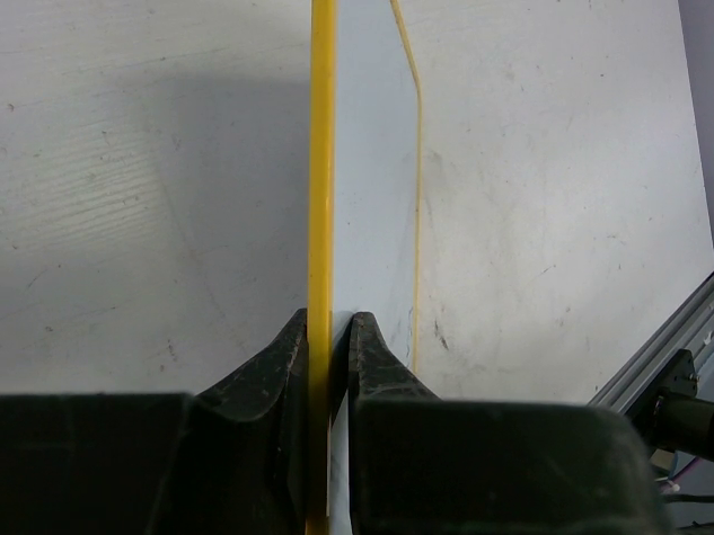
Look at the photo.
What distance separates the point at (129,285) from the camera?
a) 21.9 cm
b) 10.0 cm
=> a) 21.9 cm
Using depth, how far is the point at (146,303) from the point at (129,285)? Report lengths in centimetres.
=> 1.2 cm
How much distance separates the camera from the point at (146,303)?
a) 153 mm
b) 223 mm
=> b) 223 mm
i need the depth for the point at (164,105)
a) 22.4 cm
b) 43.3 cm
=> a) 22.4 cm
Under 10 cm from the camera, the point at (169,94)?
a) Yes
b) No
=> b) No
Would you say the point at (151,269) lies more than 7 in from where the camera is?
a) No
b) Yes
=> b) Yes
